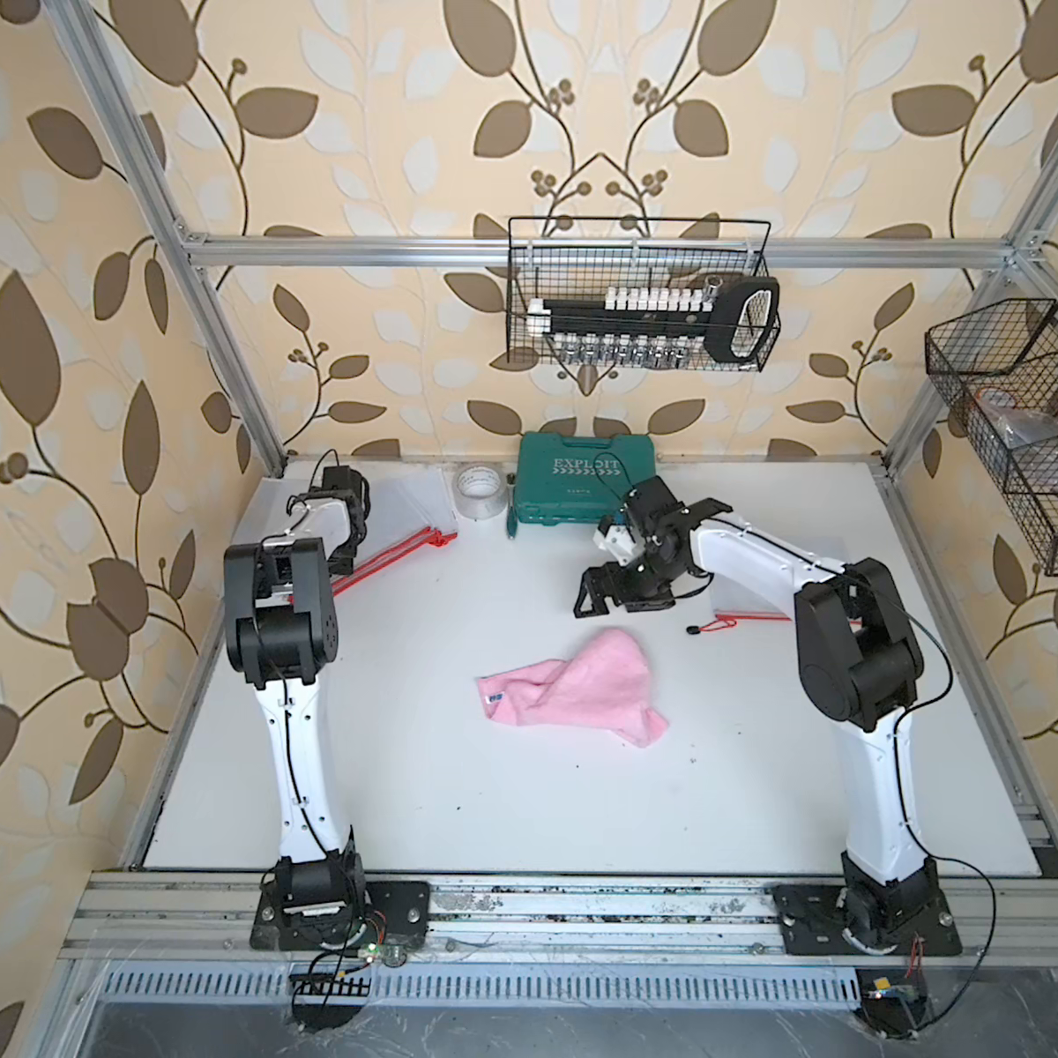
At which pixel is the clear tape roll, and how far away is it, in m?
(480, 491), 1.178 m
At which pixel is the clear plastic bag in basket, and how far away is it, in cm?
(1048, 454), 71.3 cm
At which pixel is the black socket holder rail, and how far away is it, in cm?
(648, 325), 85.7 cm
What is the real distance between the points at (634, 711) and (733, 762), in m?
0.163
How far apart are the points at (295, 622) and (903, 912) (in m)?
0.668
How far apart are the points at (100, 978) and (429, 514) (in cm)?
72.7
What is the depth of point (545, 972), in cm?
72.3
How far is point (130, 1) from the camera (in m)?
0.732
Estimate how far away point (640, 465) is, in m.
1.189
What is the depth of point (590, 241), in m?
0.925
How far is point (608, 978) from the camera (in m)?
0.723
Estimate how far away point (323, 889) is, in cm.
65.8
